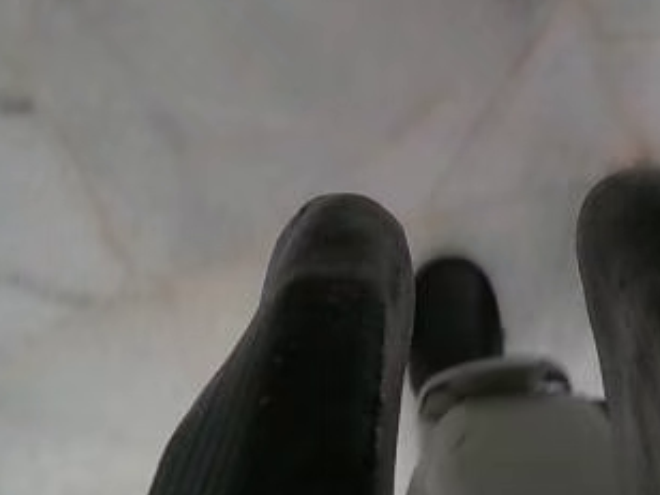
Operator: distance from camera to the spot at [333, 305] (meters)? No need to be exact.
Robot: 0.08 m.
Operator: distance from camera to the spot at [24, 247] (meters)? No need to be exact.
Robot: 0.66 m.
Operator: distance from camera to the spot at [601, 65] (meters)? No need to be exact.
Robot: 0.61 m.
